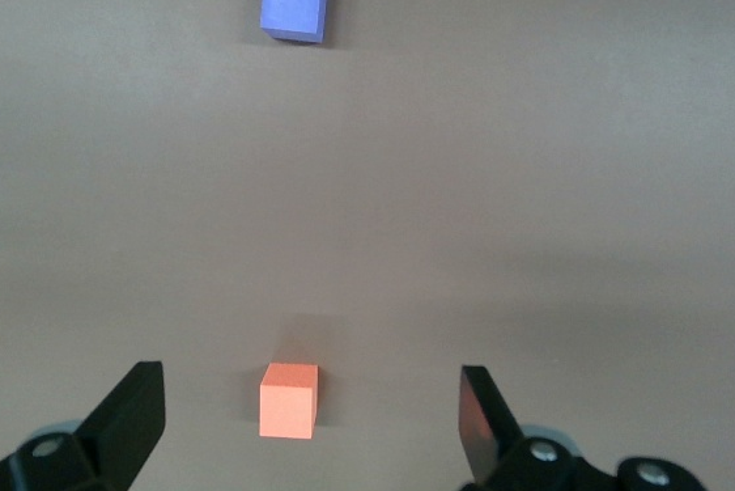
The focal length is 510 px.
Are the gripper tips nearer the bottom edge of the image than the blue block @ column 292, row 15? yes
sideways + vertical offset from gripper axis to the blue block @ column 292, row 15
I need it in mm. left by 45 millimeters / up by 198 millimeters
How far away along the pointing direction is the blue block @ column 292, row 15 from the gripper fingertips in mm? about 385 millimeters
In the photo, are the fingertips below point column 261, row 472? no
